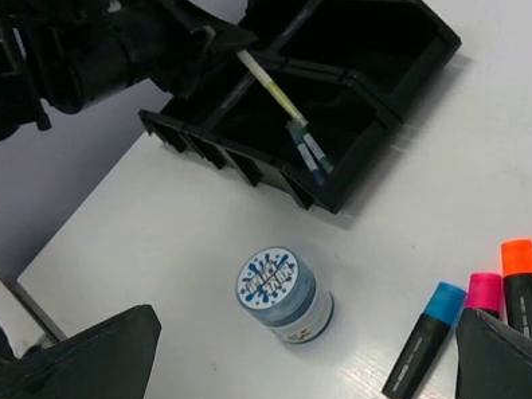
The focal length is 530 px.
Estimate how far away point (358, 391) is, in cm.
43.7
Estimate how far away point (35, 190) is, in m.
0.75
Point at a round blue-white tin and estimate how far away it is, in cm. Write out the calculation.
Pixel: (280, 292)
Opposite edges: (247, 261), (324, 330)
Span in pixels = √((324 − 247)² + (330 − 261)²) = 103 px
Real span ≈ 9.2 cm
Depth = focal length × real span / span in pixels = 530 × 9.2 / 103 = 47.3 cm
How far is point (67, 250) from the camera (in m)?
0.71
